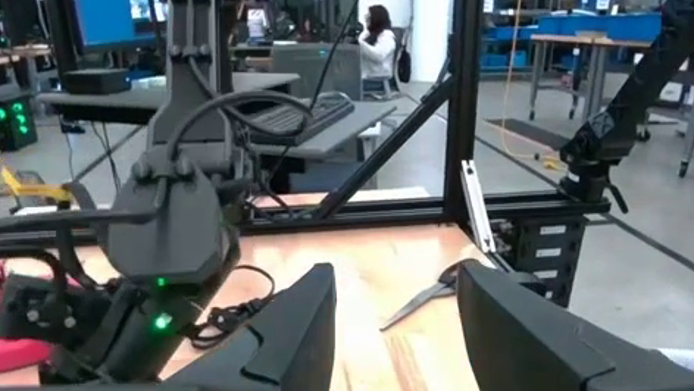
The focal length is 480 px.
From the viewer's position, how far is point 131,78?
1314 millimetres

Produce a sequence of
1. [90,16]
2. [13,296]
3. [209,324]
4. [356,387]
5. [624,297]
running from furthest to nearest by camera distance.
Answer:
1. [624,297]
2. [90,16]
3. [209,324]
4. [356,387]
5. [13,296]

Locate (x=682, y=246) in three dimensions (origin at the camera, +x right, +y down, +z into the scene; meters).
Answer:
(1.986, 0.300, 2.785)

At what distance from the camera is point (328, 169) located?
3.593ft

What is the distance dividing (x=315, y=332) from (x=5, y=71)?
22.001 feet

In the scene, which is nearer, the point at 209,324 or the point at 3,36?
the point at 209,324

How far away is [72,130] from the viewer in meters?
1.298

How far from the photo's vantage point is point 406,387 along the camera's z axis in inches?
17.11

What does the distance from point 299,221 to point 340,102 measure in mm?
743

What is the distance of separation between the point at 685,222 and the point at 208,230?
3.665 meters

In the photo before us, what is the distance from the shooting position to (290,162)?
1054 mm

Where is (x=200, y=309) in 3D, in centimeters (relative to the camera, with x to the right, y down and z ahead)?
(-10.3, 8.1, 33.6)

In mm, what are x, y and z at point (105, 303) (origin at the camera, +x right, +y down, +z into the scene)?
(-158, 70, 309)

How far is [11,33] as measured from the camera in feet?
16.612

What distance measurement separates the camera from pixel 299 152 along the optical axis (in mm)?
1012

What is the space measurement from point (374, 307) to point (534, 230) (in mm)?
405

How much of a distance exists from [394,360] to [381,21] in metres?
4.979

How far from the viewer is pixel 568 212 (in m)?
0.829

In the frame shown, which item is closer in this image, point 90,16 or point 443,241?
point 443,241

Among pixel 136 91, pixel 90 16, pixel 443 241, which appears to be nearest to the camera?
pixel 443 241

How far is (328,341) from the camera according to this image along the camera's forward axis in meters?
0.092

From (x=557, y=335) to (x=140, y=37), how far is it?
4.570ft

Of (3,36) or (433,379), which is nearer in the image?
(433,379)
